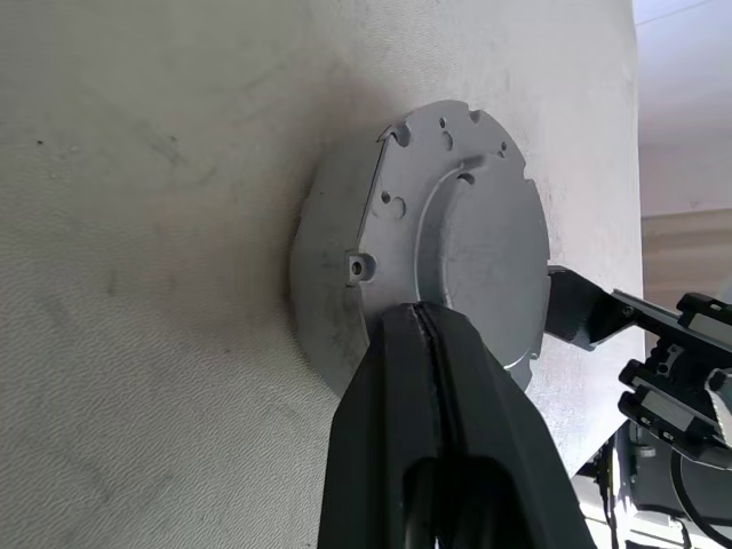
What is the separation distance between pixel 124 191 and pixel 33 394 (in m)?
0.038

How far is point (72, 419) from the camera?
0.078 m

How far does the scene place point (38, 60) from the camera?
2.94 inches

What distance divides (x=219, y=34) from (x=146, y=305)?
0.063m

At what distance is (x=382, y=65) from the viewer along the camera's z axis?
0.489 feet

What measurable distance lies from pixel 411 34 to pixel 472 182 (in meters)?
0.077

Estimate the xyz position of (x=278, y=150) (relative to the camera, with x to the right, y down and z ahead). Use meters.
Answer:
(-0.022, -0.032, 0.115)

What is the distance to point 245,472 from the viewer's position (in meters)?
0.106

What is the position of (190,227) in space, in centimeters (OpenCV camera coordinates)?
(-3.7, -1.1, 9.6)

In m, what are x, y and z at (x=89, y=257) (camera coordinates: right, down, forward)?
(-0.050, -0.004, 0.080)

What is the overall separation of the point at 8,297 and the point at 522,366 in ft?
0.402

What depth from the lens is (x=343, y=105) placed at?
5.27 inches

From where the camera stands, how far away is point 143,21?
0.088 m

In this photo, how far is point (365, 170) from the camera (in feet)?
0.325

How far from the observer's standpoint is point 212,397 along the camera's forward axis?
99 millimetres

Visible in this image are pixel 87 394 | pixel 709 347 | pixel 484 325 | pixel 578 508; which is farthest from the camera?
pixel 709 347

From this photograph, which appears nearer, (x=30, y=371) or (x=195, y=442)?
(x=30, y=371)

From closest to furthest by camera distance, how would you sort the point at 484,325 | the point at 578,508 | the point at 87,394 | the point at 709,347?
the point at 578,508, the point at 87,394, the point at 484,325, the point at 709,347

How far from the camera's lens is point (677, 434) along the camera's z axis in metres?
0.181

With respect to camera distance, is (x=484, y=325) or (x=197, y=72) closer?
(x=197, y=72)

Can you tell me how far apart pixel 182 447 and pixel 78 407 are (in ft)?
0.076

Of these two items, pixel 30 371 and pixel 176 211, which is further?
pixel 176 211
